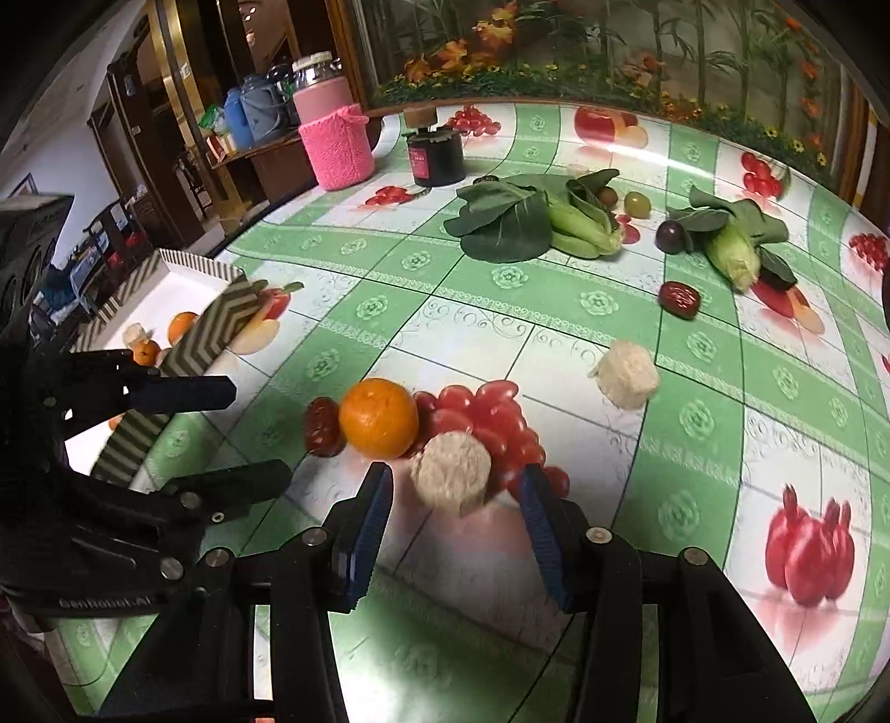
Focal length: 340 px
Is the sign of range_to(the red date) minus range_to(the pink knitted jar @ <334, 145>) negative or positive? Negative.
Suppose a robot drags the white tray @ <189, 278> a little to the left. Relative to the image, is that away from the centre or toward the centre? Away from the centre.
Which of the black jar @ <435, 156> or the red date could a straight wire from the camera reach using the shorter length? The red date.
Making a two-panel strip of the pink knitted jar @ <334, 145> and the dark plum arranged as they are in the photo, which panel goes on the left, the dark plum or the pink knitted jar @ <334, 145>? The pink knitted jar.
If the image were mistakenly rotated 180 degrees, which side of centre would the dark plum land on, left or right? Left.
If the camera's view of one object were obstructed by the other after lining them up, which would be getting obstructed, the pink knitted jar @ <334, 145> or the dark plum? The pink knitted jar.
